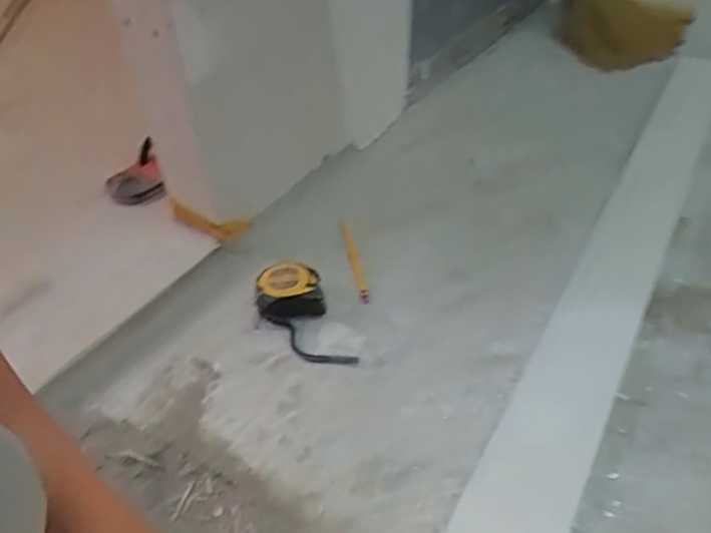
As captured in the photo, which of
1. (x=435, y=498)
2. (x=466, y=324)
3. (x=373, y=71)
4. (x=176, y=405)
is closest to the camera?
(x=435, y=498)

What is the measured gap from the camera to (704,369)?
0.617 m

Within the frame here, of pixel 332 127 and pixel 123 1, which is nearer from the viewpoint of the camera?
pixel 123 1

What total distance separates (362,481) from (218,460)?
0.458 ft

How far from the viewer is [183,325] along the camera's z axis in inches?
29.04

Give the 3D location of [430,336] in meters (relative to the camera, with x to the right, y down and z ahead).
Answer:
(0.085, 0.078, 0.684)

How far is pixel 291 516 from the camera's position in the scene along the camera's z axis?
53.6 cm

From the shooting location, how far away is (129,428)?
61.1cm

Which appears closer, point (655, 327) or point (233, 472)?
point (233, 472)

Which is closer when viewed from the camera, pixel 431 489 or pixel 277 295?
pixel 431 489

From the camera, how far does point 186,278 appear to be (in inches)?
32.38

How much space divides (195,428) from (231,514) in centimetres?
10.3

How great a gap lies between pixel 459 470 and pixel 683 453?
0.204 meters

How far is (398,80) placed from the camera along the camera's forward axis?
1.066m

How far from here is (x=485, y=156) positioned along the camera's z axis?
40.34 inches

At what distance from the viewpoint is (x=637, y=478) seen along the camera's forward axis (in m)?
0.540

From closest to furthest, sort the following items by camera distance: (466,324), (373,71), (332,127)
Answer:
(466,324)
(332,127)
(373,71)

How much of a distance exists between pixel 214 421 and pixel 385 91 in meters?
0.667

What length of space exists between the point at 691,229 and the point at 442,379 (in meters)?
0.425

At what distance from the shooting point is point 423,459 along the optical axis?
566mm

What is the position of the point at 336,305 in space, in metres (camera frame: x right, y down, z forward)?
(-0.023, 0.046, 0.729)

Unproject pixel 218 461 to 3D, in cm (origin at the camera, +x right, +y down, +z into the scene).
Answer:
(-13.1, 18.6, 57.9)

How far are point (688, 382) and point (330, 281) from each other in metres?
0.408
